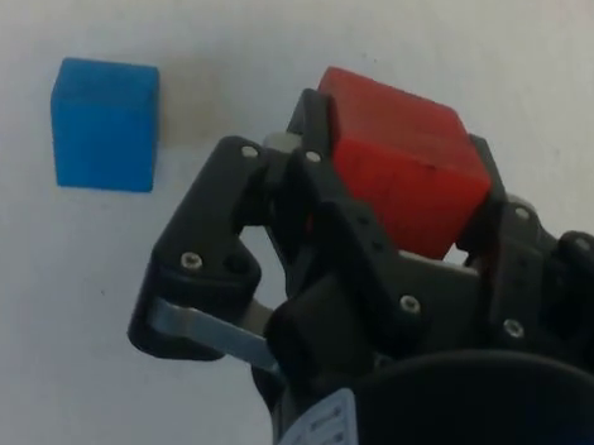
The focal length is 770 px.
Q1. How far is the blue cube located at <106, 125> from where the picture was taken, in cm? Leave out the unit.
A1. 38

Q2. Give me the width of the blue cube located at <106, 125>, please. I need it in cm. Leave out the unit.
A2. 5

